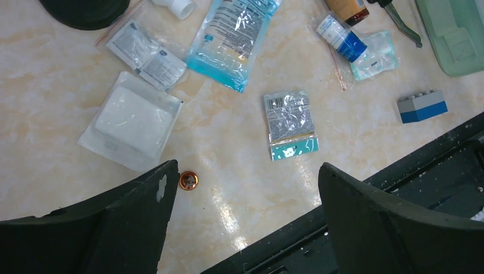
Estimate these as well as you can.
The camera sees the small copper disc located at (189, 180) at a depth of 33.4 cm.
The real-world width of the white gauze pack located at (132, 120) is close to 9.1 cm.
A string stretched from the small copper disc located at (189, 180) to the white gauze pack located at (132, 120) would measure 10.9 cm.
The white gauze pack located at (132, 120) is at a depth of 32.4 cm.
